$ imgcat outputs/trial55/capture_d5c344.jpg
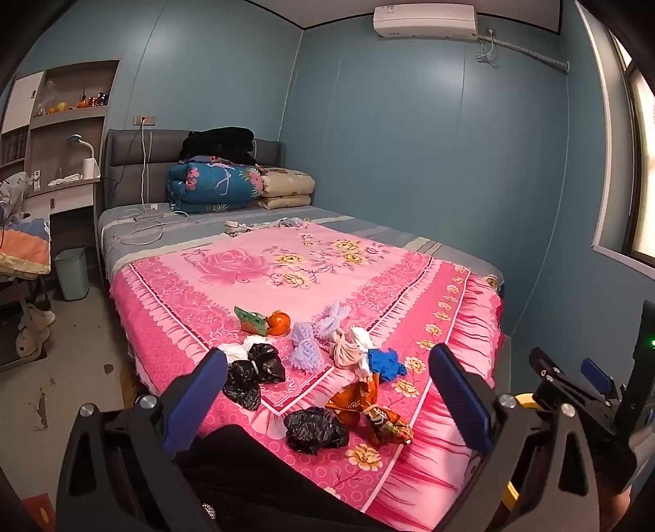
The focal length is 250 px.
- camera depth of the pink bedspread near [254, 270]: 82.7cm
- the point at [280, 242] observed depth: 112.6cm
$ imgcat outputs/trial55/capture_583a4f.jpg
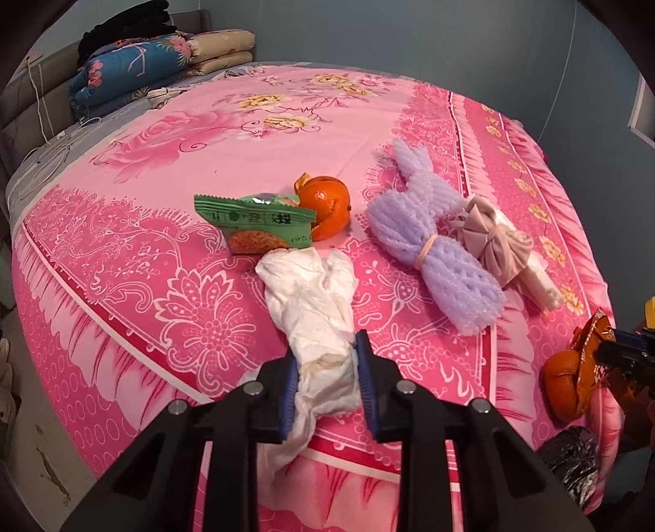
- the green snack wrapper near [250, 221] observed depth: 14.8cm
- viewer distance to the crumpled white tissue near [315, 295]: 13.6cm
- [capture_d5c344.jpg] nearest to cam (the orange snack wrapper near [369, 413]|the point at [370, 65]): the orange snack wrapper near [369, 413]
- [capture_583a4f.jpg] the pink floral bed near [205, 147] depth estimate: 30.7cm
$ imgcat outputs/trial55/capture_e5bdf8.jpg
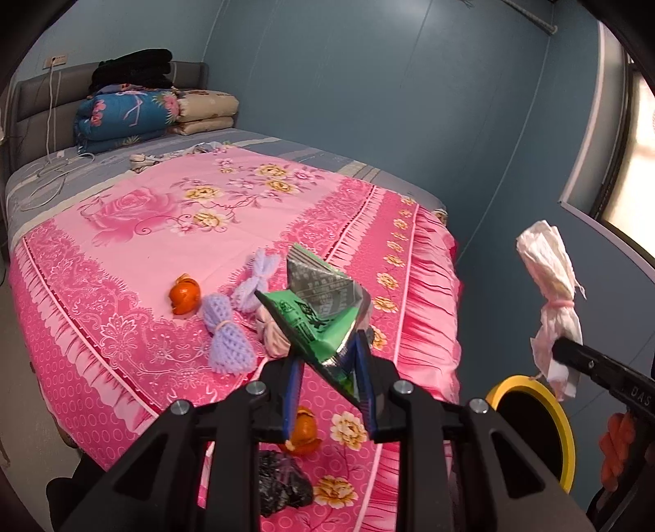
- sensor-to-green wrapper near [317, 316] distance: 11.6cm
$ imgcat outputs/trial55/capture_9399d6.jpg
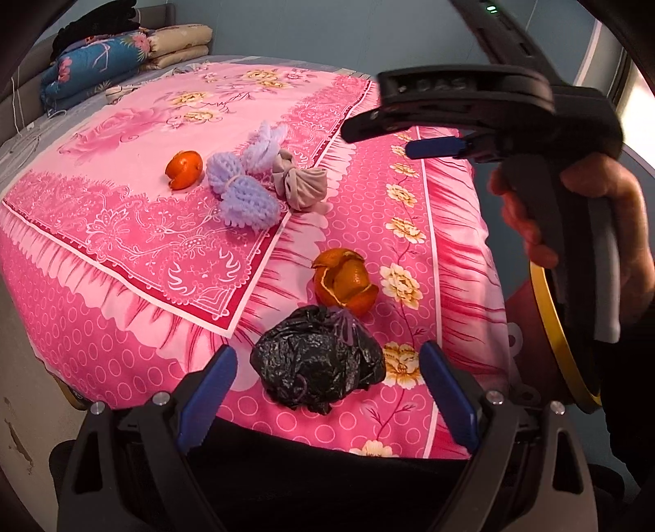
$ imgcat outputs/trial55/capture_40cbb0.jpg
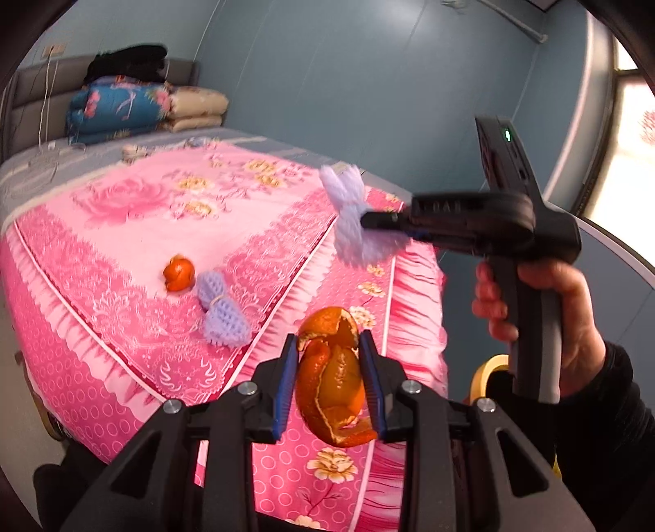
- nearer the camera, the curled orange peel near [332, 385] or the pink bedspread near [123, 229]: the curled orange peel
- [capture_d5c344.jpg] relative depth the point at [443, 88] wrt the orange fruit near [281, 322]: 85.6cm
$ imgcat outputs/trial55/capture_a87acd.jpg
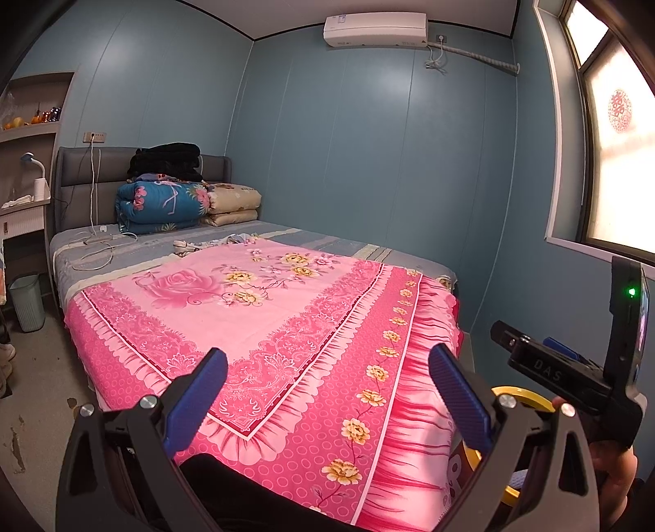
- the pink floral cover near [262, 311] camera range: 70.6cm
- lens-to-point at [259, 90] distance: 204.3cm
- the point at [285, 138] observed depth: 206.5cm
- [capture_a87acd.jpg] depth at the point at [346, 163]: 188.8cm
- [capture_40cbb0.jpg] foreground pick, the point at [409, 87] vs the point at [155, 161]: the point at [155, 161]
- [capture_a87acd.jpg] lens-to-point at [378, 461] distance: 29.6cm
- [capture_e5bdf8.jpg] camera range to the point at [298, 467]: 19.2cm
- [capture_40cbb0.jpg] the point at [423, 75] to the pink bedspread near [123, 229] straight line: 184.1cm
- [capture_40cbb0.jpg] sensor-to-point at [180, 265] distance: 33.7cm
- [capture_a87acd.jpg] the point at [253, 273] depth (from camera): 95.4cm
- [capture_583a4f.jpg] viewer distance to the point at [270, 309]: 14.1cm
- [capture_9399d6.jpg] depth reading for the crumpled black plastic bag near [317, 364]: 13.2cm
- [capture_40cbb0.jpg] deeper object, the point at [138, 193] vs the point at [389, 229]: the point at [138, 193]
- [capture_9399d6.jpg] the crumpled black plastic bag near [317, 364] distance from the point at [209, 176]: 25.1cm
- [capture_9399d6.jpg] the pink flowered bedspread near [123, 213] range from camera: 22.6cm
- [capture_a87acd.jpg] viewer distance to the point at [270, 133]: 211.2cm
